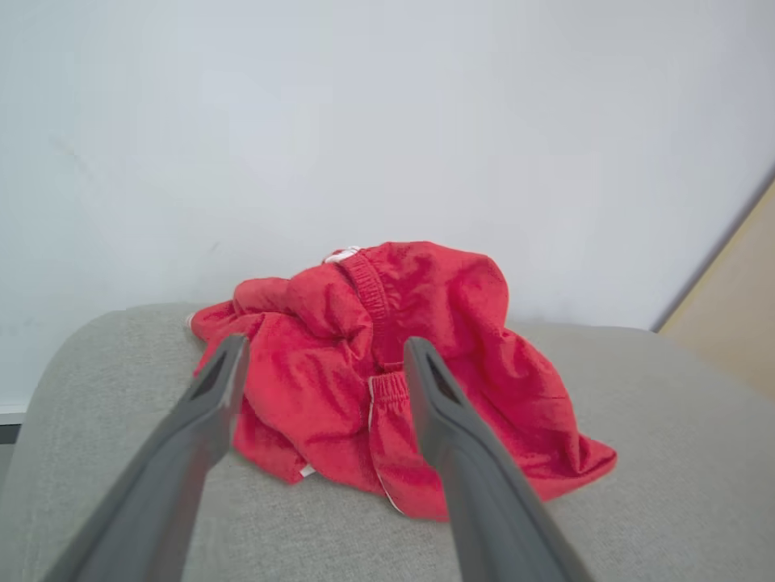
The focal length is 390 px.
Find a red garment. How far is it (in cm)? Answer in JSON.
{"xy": [327, 322], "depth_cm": 25.5}
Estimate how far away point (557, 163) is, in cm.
62.1
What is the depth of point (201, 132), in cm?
43.7
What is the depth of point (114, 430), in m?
0.258
